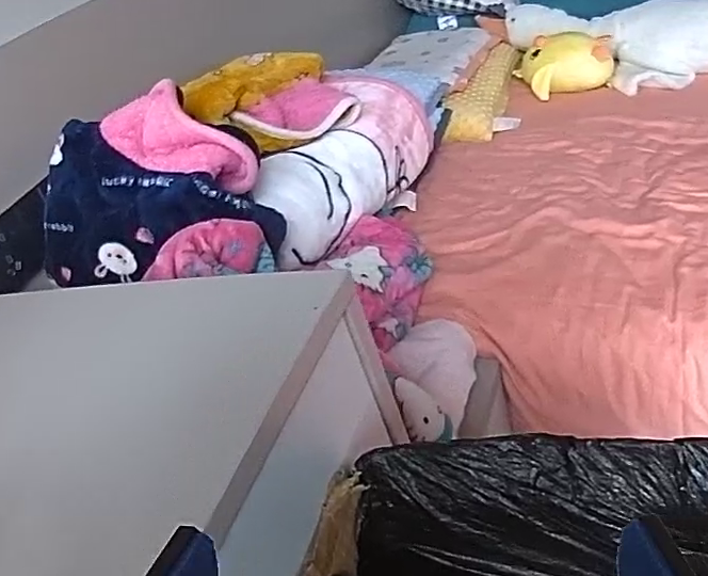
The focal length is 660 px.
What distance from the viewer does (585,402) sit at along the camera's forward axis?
0.751m

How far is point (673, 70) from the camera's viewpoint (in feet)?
4.119

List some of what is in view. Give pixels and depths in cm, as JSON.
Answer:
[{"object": "black-bagged cardboard trash bin", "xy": [588, 489], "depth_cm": 35.7}]

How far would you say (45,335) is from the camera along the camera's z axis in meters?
0.480

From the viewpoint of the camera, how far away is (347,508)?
38.9 centimetres

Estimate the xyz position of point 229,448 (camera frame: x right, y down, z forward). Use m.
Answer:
(-0.063, 0.078, 0.315)

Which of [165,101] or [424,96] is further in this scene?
[424,96]

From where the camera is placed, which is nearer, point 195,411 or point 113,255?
point 195,411

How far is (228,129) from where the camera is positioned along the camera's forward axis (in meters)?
0.653

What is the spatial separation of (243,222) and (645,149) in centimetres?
76.2

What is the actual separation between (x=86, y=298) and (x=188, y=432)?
0.231 metres

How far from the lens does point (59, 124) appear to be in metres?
0.777

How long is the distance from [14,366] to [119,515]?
22.5 centimetres

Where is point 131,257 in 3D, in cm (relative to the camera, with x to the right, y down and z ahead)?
(-22.8, -3.5, 64.7)

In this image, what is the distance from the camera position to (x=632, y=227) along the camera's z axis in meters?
0.864

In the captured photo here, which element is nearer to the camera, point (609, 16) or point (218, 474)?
point (218, 474)

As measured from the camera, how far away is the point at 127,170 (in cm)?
65.4

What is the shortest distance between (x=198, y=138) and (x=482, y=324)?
1.315ft
